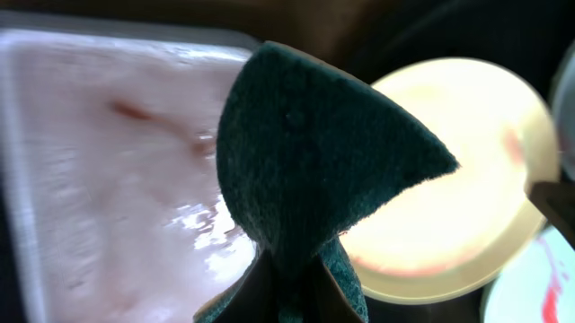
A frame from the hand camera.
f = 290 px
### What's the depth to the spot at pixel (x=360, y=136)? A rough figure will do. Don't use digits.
Three inches.

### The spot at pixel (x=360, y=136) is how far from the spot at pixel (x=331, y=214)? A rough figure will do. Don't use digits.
One inch.

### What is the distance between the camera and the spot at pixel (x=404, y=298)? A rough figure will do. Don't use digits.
Nine inches.

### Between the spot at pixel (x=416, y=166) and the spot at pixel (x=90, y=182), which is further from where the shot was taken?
The spot at pixel (x=90, y=182).

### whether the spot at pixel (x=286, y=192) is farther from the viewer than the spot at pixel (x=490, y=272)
No.

